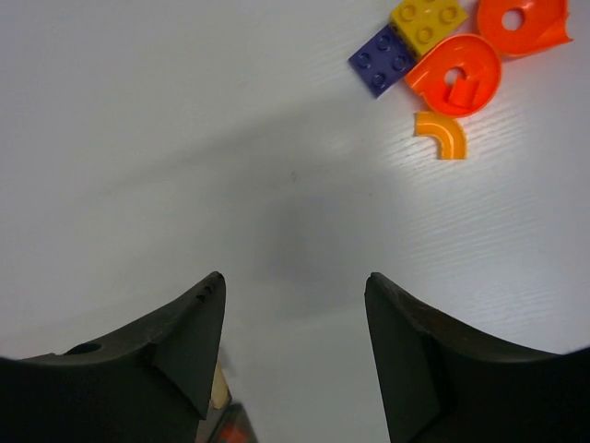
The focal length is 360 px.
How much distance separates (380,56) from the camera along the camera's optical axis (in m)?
0.232

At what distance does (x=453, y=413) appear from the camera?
6.7 cm

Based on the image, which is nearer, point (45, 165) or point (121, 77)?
point (121, 77)

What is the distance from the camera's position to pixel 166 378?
0.082 m

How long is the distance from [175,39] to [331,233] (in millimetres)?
181

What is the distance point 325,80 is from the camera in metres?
0.249

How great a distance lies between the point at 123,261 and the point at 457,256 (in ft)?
0.875

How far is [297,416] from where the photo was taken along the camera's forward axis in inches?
12.10

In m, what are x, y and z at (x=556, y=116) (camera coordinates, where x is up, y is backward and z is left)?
(0.069, -0.230, -0.165)

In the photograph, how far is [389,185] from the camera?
0.256 m

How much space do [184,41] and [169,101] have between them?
4.4cm

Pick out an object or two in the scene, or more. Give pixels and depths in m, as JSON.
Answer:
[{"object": "yellow four-stud brick", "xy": [428, 23], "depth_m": 0.207}, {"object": "dark purple four-stud brick", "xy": [382, 60], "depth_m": 0.233}]

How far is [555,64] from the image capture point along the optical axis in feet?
0.736

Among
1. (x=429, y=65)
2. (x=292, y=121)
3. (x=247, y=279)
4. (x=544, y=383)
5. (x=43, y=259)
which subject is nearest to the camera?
(x=544, y=383)

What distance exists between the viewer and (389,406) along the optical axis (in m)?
0.113

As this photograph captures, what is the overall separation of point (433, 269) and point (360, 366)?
9.7cm

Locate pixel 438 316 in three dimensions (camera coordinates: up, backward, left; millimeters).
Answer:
(-24, -96, -37)

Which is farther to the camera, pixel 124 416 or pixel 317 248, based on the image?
pixel 317 248
